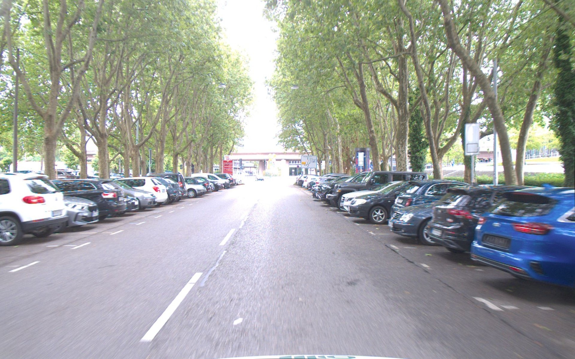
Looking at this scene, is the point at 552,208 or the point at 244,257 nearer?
the point at 552,208

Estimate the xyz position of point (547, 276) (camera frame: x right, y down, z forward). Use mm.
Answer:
(3224, 1199, 6103)

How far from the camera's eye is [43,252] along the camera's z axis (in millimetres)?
10359

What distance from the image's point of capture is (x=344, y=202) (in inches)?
754

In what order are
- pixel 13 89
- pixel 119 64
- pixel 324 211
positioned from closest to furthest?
pixel 324 211 → pixel 119 64 → pixel 13 89

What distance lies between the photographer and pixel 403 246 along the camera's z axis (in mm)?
11486

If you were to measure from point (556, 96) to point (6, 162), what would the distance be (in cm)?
7519

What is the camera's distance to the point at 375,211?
53.2 feet

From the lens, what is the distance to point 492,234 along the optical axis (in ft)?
23.3

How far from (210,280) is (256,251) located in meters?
2.70

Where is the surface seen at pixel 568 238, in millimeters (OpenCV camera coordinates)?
(3495, 753, 6124)

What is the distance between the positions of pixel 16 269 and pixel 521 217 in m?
8.18

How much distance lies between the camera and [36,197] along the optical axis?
1155 cm

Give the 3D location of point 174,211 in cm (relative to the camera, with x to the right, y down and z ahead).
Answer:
(-522, 149, 2139)

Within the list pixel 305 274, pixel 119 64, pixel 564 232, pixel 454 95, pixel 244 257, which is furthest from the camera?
pixel 454 95

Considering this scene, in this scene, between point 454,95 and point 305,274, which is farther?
point 454,95

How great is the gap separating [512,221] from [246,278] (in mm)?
3910

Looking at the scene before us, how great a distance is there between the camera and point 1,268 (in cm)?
857

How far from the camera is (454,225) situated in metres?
9.15

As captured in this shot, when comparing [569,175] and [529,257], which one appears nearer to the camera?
[529,257]

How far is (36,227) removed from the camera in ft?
37.4

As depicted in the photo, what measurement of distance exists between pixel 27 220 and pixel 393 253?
8.43 meters

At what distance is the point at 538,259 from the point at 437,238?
3.61 meters
